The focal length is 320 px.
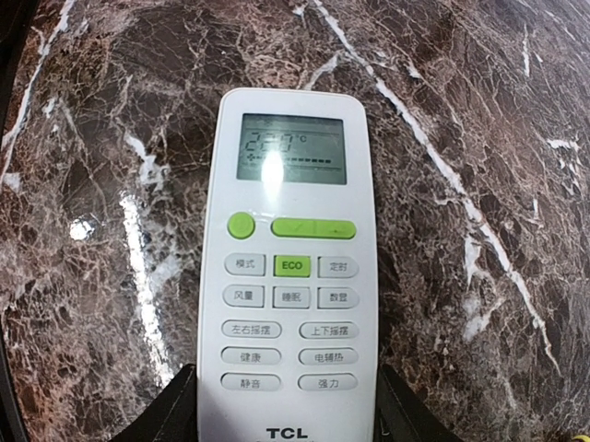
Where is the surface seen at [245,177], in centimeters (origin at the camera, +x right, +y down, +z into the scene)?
(-1.3, -1.5, 10.2)

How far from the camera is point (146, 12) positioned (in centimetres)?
14.2

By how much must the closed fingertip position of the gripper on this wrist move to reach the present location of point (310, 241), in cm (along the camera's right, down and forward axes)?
(0.7, -4.6, 0.4)

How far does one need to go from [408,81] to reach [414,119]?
0.024m

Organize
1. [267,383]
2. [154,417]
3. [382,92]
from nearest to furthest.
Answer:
[154,417], [267,383], [382,92]

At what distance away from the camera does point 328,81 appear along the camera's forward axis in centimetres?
13.5

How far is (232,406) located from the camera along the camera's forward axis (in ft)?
0.271

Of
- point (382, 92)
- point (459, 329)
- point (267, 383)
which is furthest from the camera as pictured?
point (382, 92)

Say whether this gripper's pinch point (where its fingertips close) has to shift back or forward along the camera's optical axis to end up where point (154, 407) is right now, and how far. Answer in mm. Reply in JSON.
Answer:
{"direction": "back", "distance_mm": 26}

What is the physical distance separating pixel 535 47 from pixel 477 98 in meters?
0.122

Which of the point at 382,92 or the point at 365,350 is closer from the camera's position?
the point at 365,350

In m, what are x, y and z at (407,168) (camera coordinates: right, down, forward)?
(0.051, -0.022, 0.125)

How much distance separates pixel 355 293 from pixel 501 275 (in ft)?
0.251

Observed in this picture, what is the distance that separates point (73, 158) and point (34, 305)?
64 millimetres

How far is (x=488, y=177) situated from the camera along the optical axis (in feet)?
0.422

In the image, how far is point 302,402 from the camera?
8.4 cm

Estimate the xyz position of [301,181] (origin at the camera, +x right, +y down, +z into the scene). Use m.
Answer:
(0.005, -0.013, 0.104)

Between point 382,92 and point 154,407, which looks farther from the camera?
point 382,92

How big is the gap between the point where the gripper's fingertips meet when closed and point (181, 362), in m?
0.037

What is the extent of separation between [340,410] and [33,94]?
20.2 centimetres

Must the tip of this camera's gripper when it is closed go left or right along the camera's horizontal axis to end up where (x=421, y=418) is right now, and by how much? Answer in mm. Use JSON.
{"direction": "right", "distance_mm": 33}

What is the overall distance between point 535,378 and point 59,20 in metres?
0.337

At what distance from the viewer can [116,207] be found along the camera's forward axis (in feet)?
0.363

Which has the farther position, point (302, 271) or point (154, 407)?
point (302, 271)

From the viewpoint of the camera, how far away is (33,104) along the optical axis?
0.121 meters

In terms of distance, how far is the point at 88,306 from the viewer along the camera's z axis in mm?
99

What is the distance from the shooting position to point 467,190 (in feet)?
0.412
